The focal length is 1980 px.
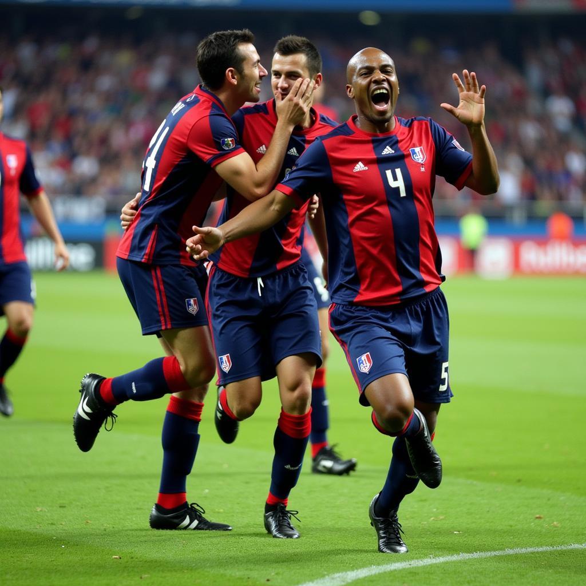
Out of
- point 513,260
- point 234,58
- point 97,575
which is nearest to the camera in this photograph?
point 97,575

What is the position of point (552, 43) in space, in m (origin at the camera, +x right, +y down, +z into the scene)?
(8.86, -8.53, 67.44)

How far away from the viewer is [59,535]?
8906 millimetres

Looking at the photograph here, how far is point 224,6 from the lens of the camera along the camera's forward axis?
58875 mm

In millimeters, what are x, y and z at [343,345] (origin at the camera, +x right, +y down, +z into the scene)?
(217, 227, 8547)

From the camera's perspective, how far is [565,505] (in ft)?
33.0

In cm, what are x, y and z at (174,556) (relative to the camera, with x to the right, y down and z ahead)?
(-50, 110, 824)

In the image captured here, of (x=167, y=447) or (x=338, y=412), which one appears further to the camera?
(x=338, y=412)

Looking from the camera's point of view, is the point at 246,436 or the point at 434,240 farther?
the point at 246,436

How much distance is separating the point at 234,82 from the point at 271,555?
2409 millimetres

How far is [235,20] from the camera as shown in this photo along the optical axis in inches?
2542

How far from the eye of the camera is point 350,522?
9.55 m

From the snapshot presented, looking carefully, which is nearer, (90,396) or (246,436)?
(90,396)

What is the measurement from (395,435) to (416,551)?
1.92 ft

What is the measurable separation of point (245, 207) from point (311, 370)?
82cm

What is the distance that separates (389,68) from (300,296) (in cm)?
141

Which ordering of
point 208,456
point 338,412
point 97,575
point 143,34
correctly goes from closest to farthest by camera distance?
point 97,575, point 208,456, point 338,412, point 143,34

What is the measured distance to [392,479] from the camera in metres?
8.47

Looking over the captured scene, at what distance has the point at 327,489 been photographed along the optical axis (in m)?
11.1

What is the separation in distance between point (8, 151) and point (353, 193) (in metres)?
7.27

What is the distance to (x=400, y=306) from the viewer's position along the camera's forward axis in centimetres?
845

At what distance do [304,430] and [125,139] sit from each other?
48362 millimetres

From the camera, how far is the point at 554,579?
734 cm
